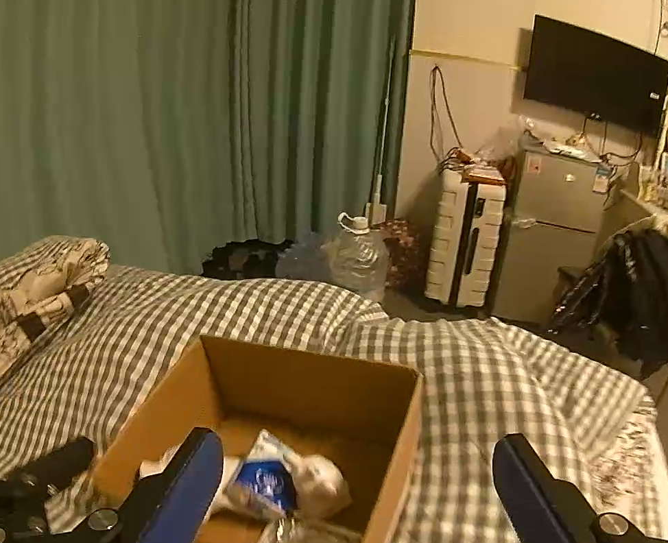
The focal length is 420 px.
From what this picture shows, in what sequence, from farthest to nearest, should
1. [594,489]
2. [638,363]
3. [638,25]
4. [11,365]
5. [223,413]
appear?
[638,25], [638,363], [11,365], [223,413], [594,489]

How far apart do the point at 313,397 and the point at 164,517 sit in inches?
12.33

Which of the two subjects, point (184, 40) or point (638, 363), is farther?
point (184, 40)

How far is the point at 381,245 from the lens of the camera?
174.6 cm

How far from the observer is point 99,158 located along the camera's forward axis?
1262mm

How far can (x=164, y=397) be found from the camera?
349mm

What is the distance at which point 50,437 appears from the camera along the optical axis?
0.399 metres

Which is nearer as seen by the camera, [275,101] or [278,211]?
[275,101]

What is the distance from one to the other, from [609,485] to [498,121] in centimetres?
182.2

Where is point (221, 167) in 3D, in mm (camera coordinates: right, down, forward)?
(-605, -569, 2188)

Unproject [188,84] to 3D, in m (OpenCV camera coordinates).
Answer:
(-0.663, -0.865, 1.722)

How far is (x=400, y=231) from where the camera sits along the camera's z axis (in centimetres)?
194.2

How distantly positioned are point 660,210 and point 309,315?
1.745 m

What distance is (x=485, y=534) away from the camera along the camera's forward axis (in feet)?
0.915

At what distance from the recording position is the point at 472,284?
1792 mm

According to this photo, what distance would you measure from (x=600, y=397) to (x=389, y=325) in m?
0.298

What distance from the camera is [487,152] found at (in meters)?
1.920

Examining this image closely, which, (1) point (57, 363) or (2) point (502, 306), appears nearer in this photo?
(1) point (57, 363)

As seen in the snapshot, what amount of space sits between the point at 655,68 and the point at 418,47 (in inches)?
47.21

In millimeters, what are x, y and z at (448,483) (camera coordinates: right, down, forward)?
(101, 187, 331)

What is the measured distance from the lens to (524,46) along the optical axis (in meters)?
1.666

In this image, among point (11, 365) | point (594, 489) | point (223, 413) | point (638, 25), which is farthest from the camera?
point (638, 25)

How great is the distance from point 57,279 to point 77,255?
51 mm
